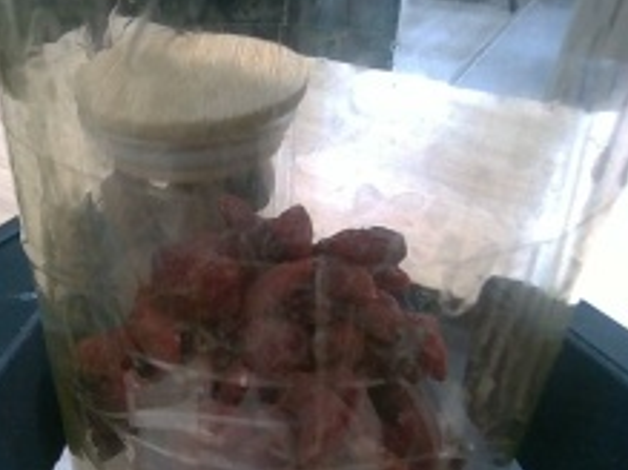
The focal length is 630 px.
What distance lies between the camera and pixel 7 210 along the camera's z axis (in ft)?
0.948

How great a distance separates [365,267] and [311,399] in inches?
0.53

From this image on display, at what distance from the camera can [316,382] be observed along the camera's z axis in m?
0.058

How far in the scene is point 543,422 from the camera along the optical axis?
86 millimetres

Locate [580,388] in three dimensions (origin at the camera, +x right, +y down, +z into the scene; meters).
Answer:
(0.032, 0.019, 0.079)

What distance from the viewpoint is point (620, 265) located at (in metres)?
0.282

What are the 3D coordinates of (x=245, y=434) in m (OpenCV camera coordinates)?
(-0.007, 0.019, 0.059)

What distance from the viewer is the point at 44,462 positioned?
0.076 meters

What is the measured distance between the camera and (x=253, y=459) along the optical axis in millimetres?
60

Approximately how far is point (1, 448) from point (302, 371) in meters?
0.036

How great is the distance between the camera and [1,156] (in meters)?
0.337

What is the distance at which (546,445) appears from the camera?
86mm

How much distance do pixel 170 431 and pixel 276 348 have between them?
15mm

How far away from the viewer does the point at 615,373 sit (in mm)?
74

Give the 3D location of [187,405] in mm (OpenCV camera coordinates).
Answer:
(-12, 17, 59)
